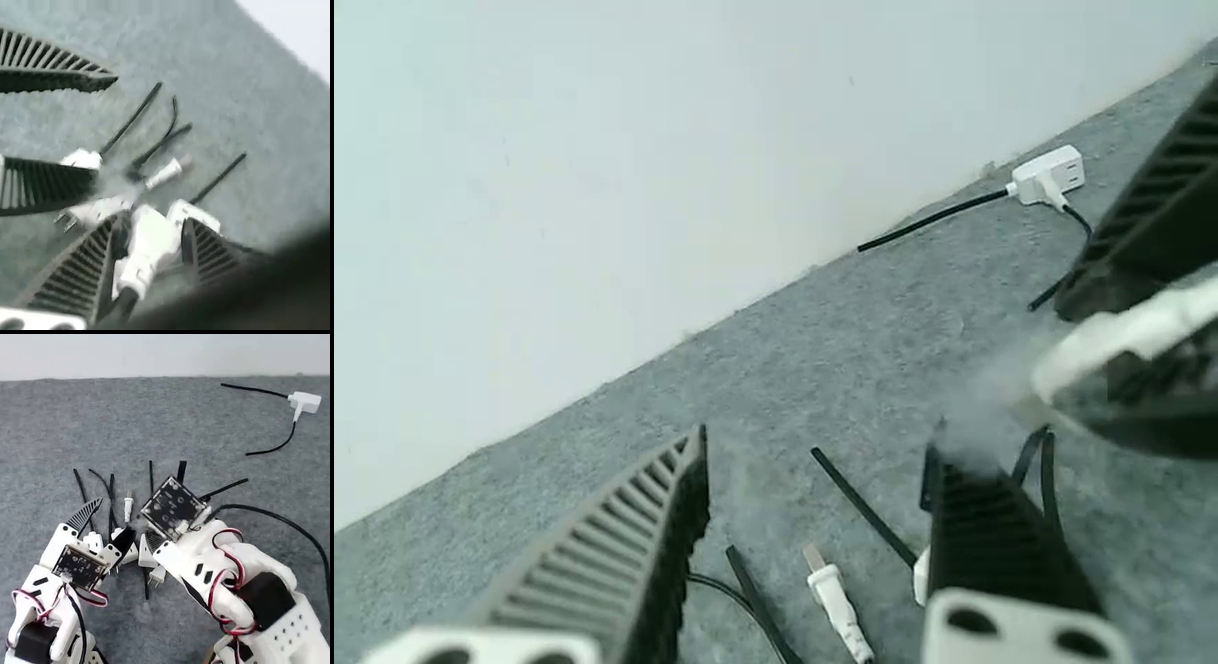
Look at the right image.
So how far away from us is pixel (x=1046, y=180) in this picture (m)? 0.466 m.
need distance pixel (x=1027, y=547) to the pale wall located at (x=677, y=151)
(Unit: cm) My estimate is 38.2 cm.
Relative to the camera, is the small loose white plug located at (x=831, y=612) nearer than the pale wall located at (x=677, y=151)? yes
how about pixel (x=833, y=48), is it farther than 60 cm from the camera no
